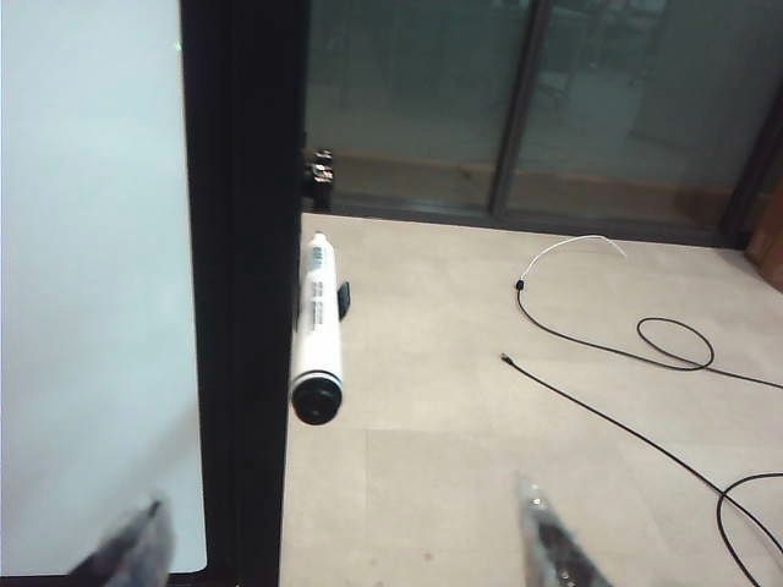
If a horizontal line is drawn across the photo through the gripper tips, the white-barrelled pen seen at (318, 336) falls above it.
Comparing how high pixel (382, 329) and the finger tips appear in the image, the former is higher.
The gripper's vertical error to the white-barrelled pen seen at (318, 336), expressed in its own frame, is 2.9 centimeters down.
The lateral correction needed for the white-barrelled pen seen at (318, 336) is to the left.
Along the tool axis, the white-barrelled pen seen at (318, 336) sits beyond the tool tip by 8.8 centimeters.
